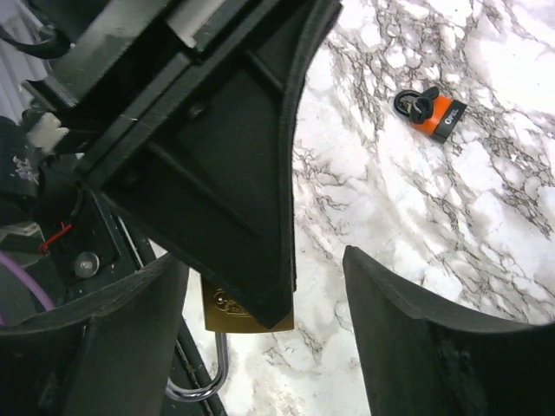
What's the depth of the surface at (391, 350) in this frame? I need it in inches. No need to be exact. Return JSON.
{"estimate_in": 3}
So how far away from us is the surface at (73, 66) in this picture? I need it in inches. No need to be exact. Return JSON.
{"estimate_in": 3}
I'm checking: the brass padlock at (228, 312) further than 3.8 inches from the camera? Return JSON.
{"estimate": true}
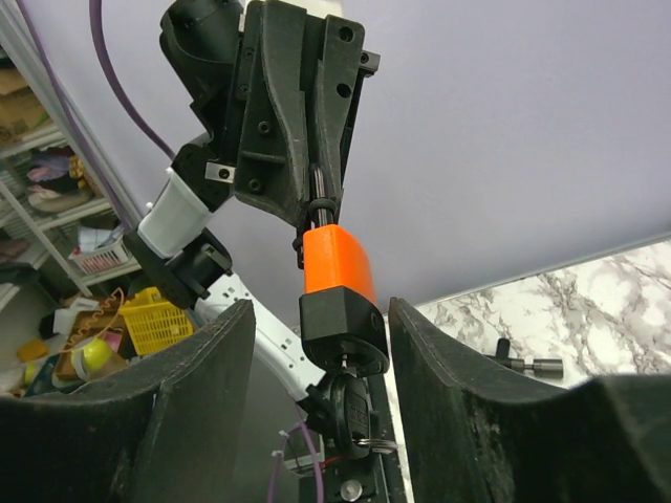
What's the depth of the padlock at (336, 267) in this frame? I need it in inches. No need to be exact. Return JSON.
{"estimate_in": 5}
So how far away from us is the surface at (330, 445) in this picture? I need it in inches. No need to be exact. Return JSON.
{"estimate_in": 25}
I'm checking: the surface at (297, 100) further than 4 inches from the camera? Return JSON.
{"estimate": true}
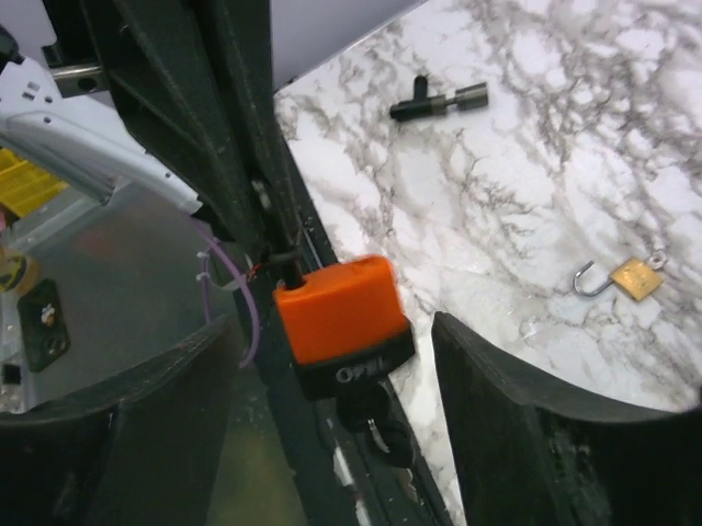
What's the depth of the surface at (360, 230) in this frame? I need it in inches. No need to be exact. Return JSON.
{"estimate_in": 22}
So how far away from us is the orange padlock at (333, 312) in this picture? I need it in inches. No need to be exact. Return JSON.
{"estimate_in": 6}
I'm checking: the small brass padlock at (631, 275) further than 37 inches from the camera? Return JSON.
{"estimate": false}
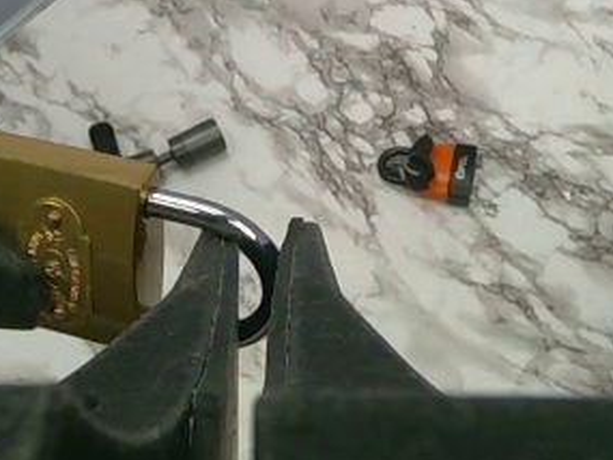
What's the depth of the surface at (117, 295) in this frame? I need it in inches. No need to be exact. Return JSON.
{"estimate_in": 6}
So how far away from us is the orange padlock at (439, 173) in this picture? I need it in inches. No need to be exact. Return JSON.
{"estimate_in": 24}
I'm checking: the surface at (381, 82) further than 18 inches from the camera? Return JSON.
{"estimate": true}
